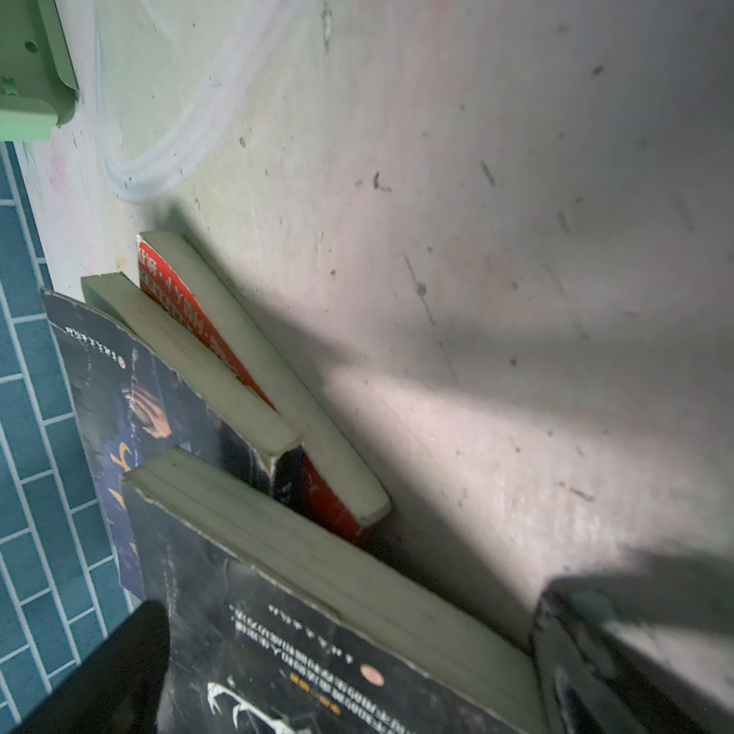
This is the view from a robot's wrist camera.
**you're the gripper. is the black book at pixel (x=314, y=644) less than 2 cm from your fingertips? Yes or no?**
Yes

